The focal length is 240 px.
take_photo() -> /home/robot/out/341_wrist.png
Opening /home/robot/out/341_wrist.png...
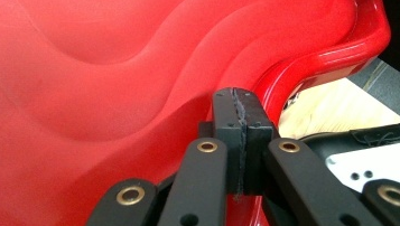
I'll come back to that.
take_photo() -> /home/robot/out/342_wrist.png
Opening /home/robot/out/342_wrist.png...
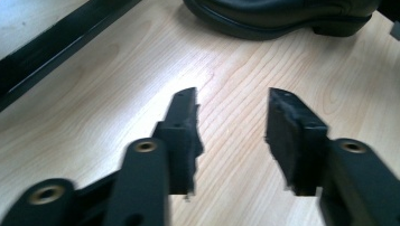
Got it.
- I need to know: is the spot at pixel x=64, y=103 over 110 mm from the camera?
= yes
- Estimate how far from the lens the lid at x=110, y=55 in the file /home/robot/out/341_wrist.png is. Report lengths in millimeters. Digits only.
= 96
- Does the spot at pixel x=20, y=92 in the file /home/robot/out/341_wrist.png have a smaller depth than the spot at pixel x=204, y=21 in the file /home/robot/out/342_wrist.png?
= yes
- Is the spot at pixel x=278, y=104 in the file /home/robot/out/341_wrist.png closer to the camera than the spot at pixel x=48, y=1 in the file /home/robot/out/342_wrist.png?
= yes
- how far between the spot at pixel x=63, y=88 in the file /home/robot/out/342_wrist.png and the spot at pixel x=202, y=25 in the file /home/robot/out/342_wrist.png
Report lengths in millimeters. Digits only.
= 167
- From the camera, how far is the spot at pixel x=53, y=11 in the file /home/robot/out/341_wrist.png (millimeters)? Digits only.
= 87
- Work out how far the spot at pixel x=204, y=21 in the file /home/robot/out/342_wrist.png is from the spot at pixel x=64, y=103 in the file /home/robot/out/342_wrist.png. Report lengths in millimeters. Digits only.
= 164
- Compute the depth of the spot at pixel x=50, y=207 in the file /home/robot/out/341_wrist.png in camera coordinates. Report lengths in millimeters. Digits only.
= 86
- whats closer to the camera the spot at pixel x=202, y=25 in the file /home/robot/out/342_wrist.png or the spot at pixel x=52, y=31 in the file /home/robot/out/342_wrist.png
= spot at pixel x=52, y=31 in the file /home/robot/out/342_wrist.png
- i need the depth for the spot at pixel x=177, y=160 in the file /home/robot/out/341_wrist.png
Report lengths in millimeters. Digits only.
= 106
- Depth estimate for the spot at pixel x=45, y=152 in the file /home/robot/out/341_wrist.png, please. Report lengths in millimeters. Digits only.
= 85
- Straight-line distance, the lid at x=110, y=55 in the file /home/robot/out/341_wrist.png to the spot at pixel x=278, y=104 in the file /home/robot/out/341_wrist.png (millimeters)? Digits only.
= 78
